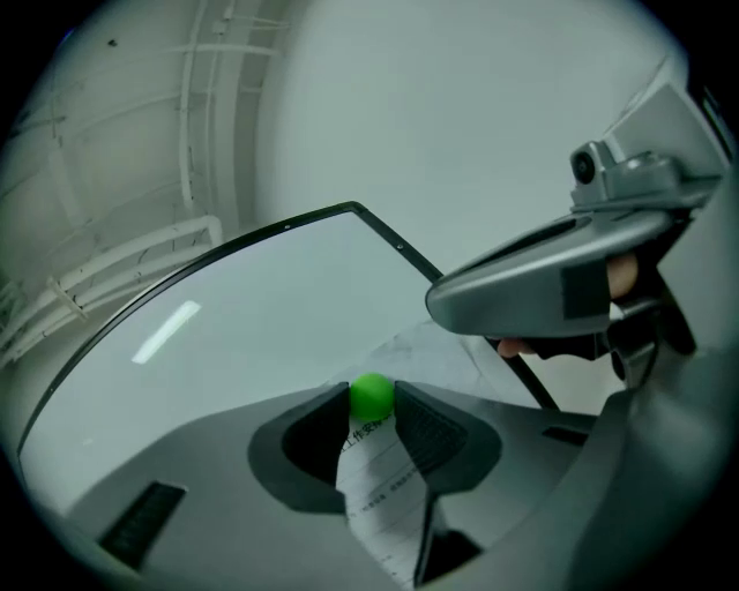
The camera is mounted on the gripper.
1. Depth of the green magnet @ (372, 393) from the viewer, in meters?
0.100 meters
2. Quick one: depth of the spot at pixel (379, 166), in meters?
0.374 meters
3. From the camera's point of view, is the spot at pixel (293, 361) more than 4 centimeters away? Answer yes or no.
yes
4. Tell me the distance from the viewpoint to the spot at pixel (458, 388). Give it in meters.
0.108 meters
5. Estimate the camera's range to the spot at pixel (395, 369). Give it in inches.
4.4 inches
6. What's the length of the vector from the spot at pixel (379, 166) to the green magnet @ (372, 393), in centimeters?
47.0 centimeters
